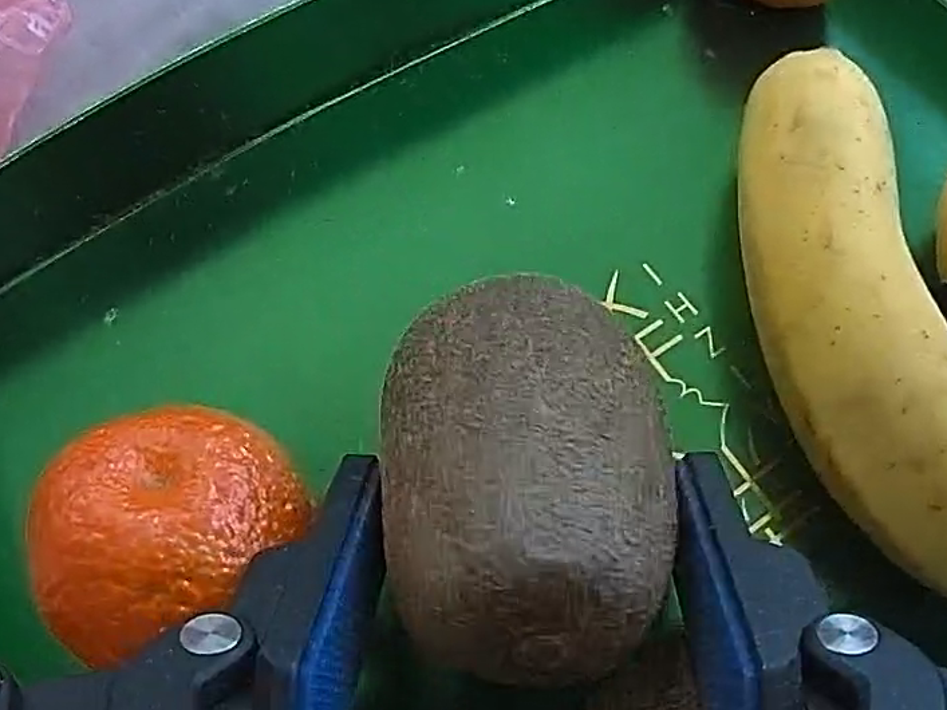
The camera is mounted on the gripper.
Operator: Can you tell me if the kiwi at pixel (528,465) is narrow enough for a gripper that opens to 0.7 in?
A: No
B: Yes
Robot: A
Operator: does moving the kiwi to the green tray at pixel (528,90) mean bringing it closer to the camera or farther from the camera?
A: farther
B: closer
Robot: A
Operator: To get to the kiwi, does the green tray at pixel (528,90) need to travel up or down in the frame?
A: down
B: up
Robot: A
